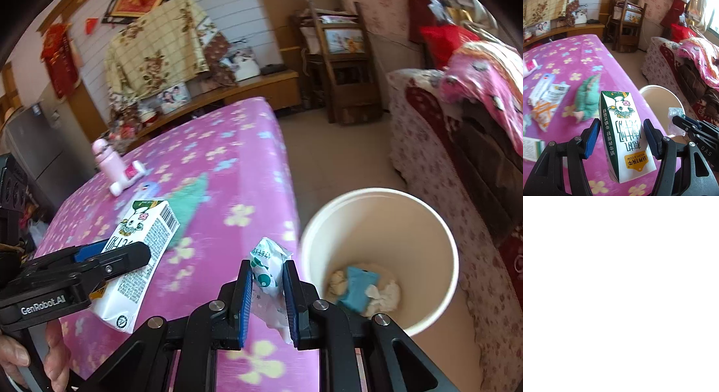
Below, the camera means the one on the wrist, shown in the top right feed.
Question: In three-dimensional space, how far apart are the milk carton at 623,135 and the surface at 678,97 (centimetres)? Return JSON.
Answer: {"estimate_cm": 70.4}

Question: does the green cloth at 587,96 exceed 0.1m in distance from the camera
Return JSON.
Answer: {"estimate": true}

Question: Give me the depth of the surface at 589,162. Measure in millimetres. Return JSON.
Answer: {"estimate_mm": 145}

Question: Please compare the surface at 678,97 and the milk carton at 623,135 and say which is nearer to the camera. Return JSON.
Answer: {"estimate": "milk carton at 623,135"}

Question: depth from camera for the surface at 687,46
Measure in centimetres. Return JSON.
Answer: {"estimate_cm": 45.6}

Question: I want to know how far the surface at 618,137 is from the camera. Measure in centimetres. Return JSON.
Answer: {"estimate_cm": 9.4}

